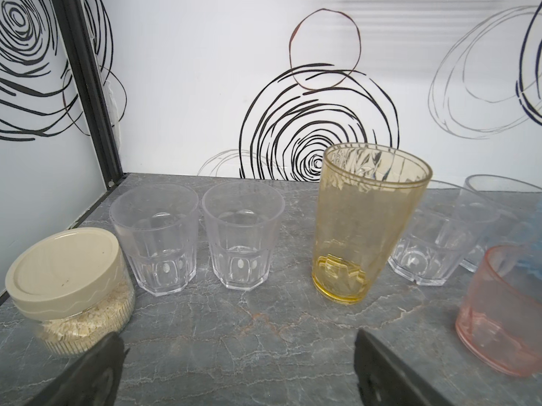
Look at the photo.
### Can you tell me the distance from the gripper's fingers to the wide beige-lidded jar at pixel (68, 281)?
15.9 centimetres

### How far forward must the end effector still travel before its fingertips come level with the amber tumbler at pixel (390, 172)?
15.5 centimetres

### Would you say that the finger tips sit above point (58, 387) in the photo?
yes

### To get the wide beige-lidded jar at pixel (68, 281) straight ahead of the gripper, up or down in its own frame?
down

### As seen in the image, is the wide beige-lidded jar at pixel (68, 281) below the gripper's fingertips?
no

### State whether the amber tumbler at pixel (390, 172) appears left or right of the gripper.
right

